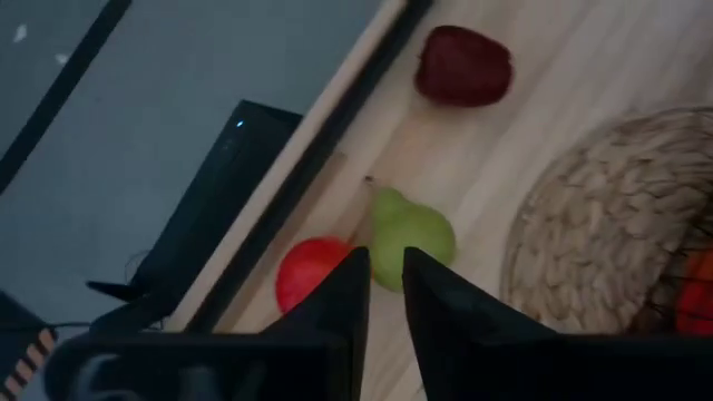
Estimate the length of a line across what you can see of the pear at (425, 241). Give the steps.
Actual span ≈ 6.9 cm
Edges: (373, 238), (455, 243)
Span in the image = √((455 - 373)² + (243 - 238)²) = 82 px
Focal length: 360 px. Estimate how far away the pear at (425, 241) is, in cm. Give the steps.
Depth = focal length · actual span / span in the image = 360 · 6.9 / 82 = 30.3 cm
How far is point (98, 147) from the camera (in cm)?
120.7
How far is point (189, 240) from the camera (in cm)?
68.2
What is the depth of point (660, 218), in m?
0.333
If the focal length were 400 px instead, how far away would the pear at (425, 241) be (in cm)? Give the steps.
Depth = focal length · actual span / span in the image = 400 · 6.9 / 82 = 33.7 cm
